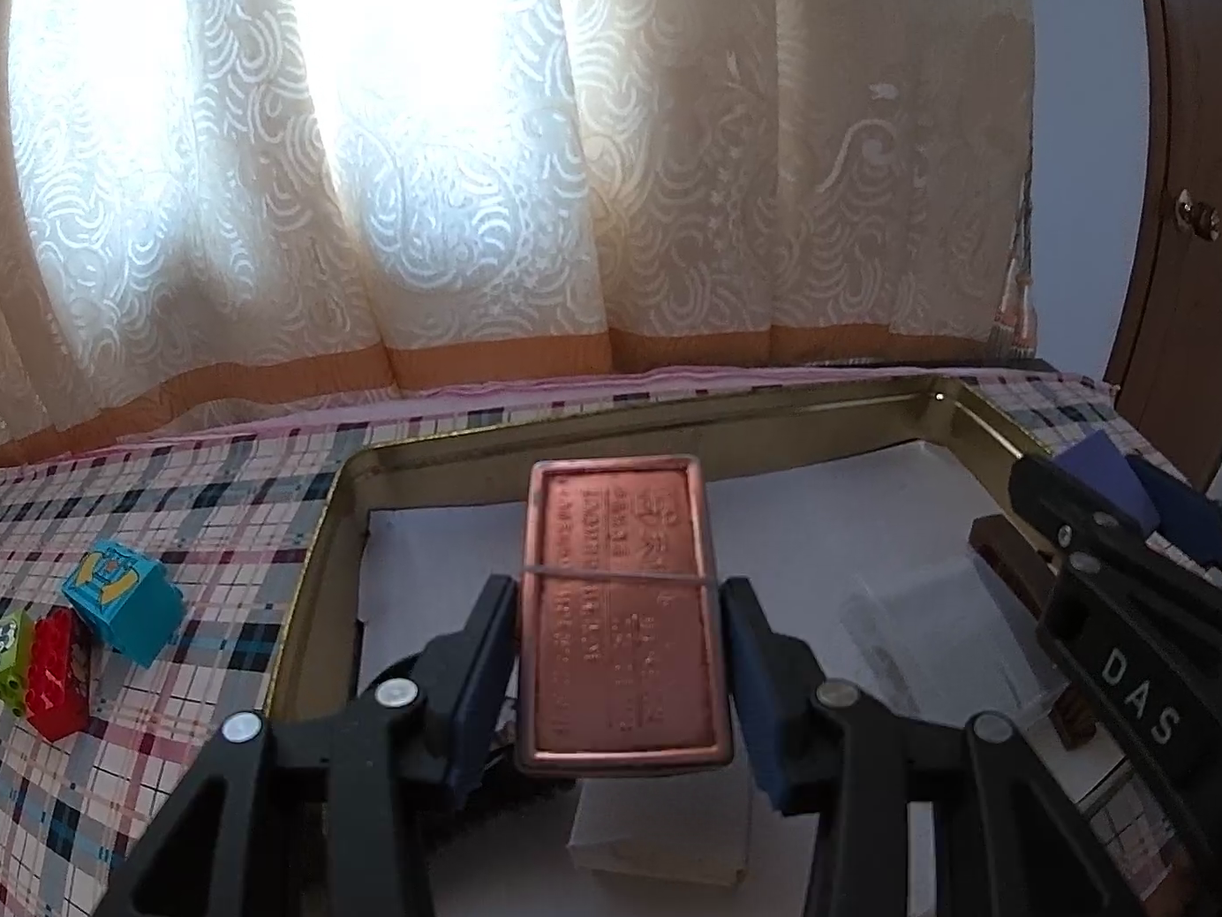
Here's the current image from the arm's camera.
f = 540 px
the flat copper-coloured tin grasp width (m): 0.04
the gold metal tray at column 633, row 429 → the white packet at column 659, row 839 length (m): 0.16
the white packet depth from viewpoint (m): 0.10
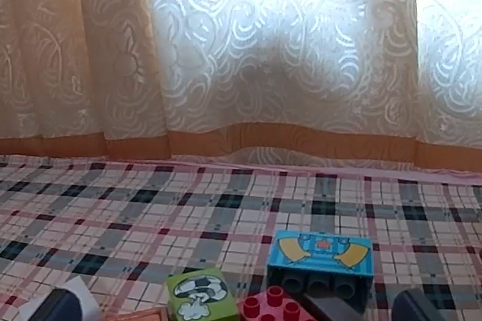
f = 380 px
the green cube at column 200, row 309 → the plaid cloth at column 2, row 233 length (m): 0.23
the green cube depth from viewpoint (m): 0.18
